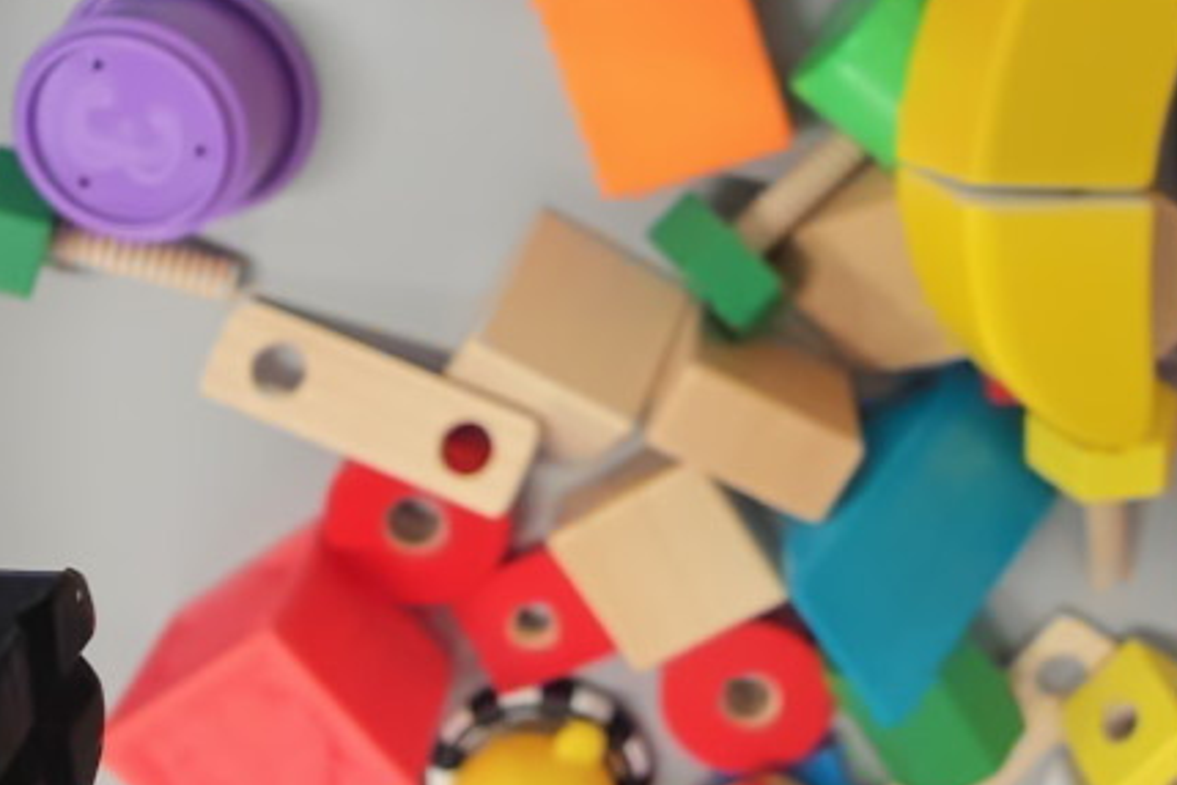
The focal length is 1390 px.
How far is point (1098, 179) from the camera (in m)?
0.26
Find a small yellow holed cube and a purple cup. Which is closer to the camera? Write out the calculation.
Small yellow holed cube: pixel (1123, 717), depth ~ 36.1 cm
Purple cup: pixel (168, 108), depth ~ 29.4 cm
Comparison: 29.4 < 36.1
Answer: purple cup
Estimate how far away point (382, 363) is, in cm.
33.8
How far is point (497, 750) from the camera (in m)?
0.37
